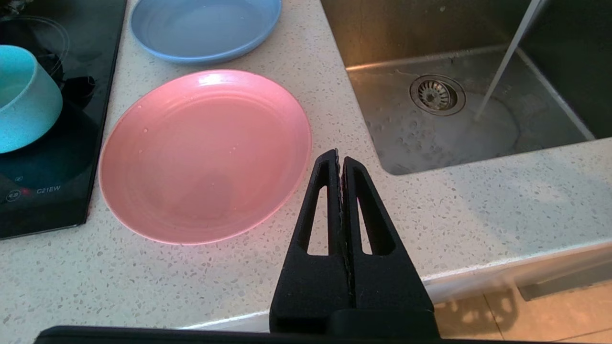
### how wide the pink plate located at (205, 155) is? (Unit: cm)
19.7 cm

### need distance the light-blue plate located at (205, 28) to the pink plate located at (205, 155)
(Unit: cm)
21.7 cm

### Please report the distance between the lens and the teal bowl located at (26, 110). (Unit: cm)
29.2 cm

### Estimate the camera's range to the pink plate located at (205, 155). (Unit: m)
0.316 m

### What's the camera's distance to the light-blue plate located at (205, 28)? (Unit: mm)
428 mm

